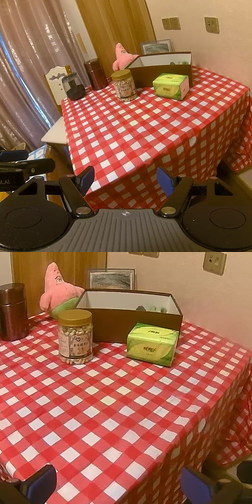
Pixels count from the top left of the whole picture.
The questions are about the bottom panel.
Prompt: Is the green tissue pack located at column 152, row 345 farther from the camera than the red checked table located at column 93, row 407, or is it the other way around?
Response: green tissue pack

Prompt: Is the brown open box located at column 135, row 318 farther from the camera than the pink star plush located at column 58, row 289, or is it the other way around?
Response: pink star plush

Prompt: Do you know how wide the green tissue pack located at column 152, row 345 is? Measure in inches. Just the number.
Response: 5.4

